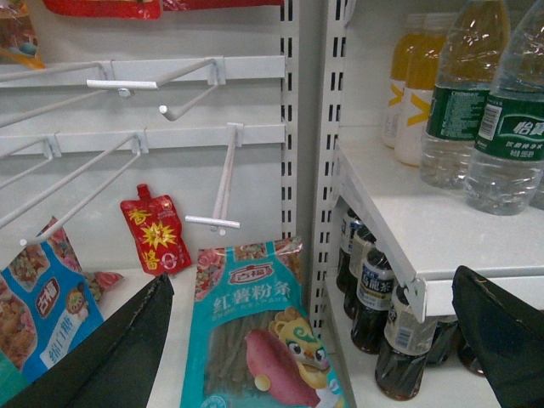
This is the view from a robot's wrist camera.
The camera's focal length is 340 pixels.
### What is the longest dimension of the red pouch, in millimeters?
The real-world length of the red pouch comes to approximately 175 mm.

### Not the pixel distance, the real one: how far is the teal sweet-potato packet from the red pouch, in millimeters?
The estimated distance from the red pouch to the teal sweet-potato packet is 281 mm.

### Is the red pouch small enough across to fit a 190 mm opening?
yep

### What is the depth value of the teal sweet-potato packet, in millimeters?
From the viewpoint of this photo, the teal sweet-potato packet is 446 mm away.

